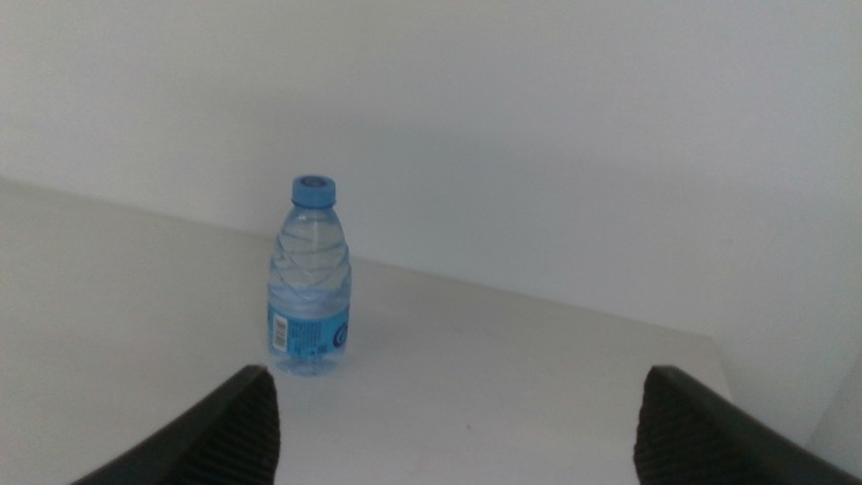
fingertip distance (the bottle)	0.348 m.
